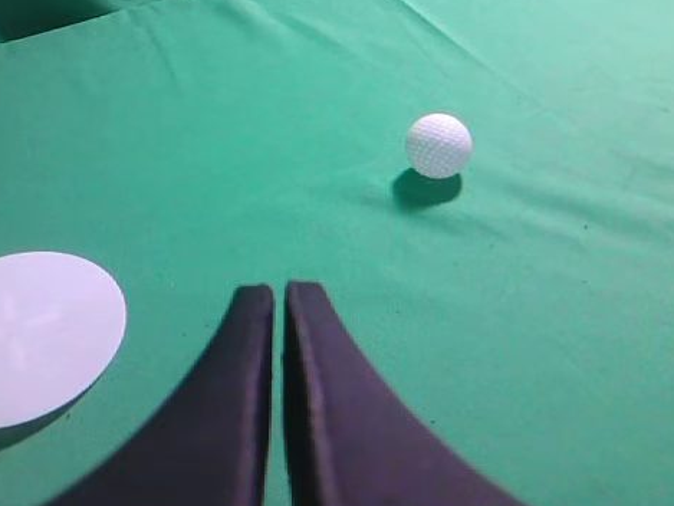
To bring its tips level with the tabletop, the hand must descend 190 mm.
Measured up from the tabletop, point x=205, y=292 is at 0 mm.
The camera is 285 mm above the tabletop.
